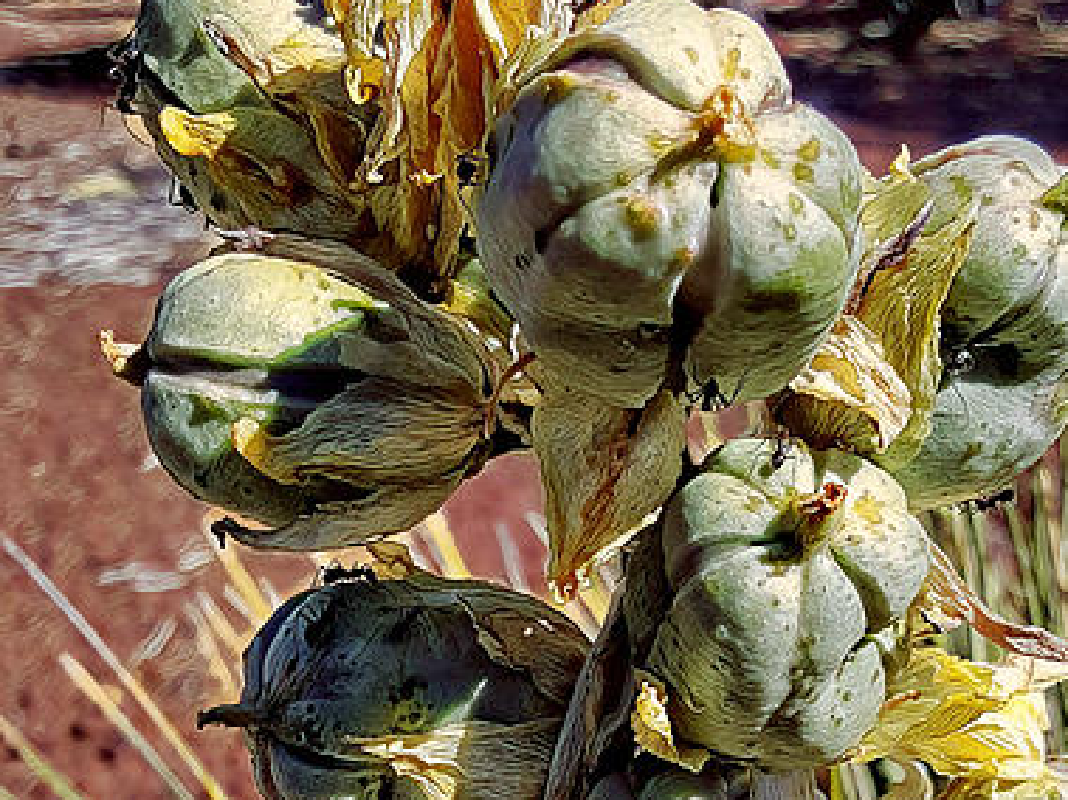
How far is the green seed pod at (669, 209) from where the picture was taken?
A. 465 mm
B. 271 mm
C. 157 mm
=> B
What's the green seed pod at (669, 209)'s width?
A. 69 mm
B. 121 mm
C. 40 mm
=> C
